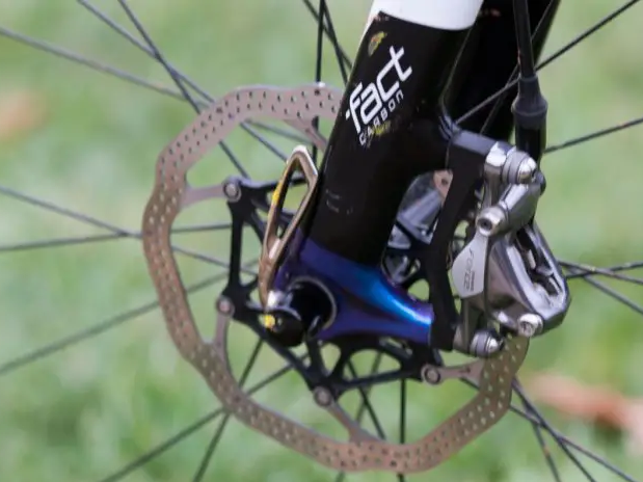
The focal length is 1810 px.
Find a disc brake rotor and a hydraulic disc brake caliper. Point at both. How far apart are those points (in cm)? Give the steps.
Disc brake rotor: pixel (214, 346), depth ≈ 75.7 cm
Hydraulic disc brake caliper: pixel (508, 261), depth ≈ 64.6 cm
Gap in the image plane ≈ 12.0 cm
Depth gap = 75.7 − 64.6 = 11.1 cm
Distance = √(gap in the image plane² + depth gap²) = √(12.0² + 11.1²) = 16.3 cm
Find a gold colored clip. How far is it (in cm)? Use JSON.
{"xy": [274, 214], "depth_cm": 68.7}
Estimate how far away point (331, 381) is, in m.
0.735
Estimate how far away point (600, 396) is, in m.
0.988
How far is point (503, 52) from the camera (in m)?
0.714
